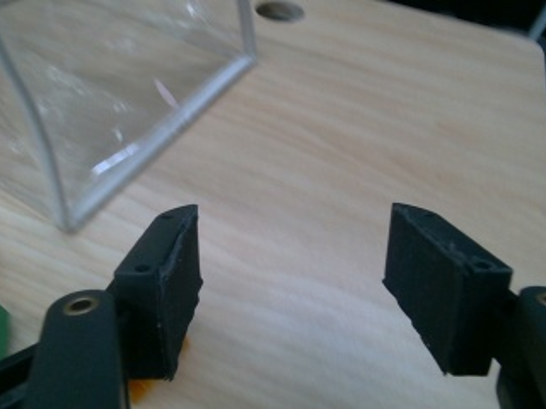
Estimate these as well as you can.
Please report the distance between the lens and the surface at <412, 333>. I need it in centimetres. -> ~17 centimetres
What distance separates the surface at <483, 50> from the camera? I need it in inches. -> ~14 inches
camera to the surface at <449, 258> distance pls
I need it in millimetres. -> ~74 millimetres
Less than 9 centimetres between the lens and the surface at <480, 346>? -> Yes
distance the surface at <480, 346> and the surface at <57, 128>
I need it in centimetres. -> ~25 centimetres
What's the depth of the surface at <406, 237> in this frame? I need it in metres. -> ~0.09 metres
